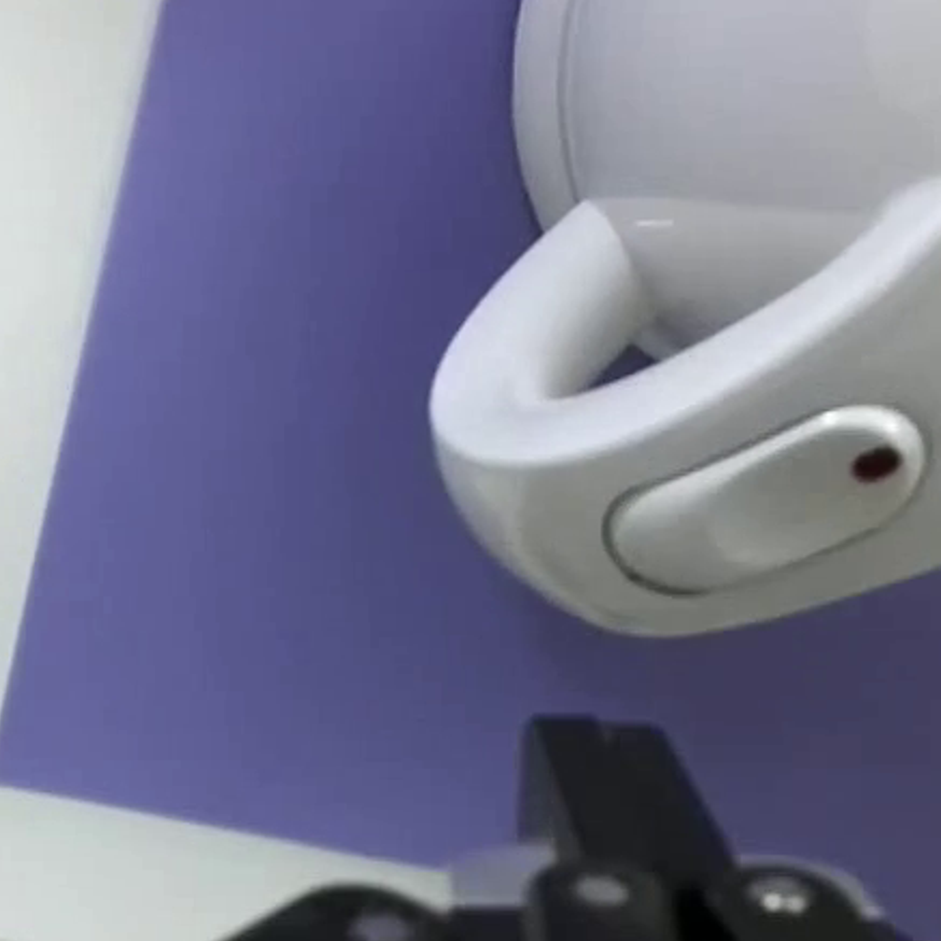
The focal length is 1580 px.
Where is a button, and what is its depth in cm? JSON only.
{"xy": [763, 504], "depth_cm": 18.7}
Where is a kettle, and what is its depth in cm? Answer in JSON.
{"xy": [871, 24], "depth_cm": 19.1}
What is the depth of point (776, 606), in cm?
19.6
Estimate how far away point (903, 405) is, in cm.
18.0
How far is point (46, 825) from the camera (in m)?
0.368
